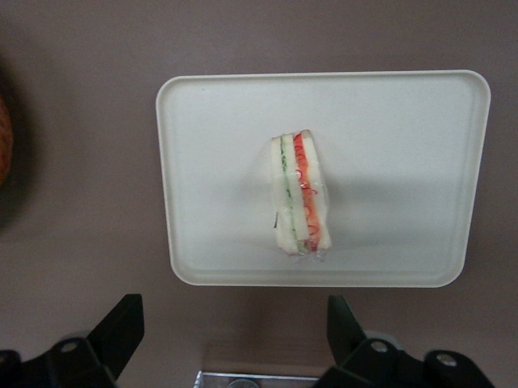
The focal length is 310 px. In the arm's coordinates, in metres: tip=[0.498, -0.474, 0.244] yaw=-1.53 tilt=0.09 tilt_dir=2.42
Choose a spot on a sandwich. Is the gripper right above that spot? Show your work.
Sandwich: at (299, 194)
Spot straight below the gripper: (261, 196)
Offset right in the picture ≈ 0.044 m
Offset up in the picture ≈ 0.017 m
Picture right, in the arm's axes = (cos(yaw), sin(yaw)) = (cos(-1.53), sin(-1.53)) = (0.041, -0.999)
Picture up, in the arm's axes = (-sin(yaw), cos(yaw)) = (0.999, 0.041)
Move = offset right * picture right + offset up * picture up = 0.044 * (0.041, -0.999) + 0.017 * (0.999, 0.041) = (0.019, -0.043) m
Goal = tip + move = (0.498, -0.474) + (0.019, -0.043) = (0.517, -0.517) m
Distance to move = sqrt(0.019^2 + (-0.043)^2) = 0.047 m
Lined up (within 0.02 m)? 0.047 >= 0.02, so no
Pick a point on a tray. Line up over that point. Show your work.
Tray: at (389, 162)
Spot straight below the gripper: (261, 196)
Offset right in the picture ≈ 0.155 m
Offset up in the picture ≈ 0.044 m
Picture right, in the arm's axes = (cos(yaw), sin(yaw)) = (cos(-1.53), sin(-1.53)) = (0.041, -0.999)
Picture up, in the arm's axes = (-sin(yaw), cos(yaw)) = (0.999, 0.041)
Move = offset right * picture right + offset up * picture up = 0.155 * (0.041, -0.999) + 0.044 * (0.999, 0.041) = (0.050, -0.153) m
Goal = tip + move = (0.498, -0.474) + (0.050, -0.153) = (0.548, -0.627) m
Distance to move = sqrt(0.050^2 + (-0.153)^2) = 0.161 m
Lined up to begin with (within 0.02 m)? 0.161 >= 0.02, so no
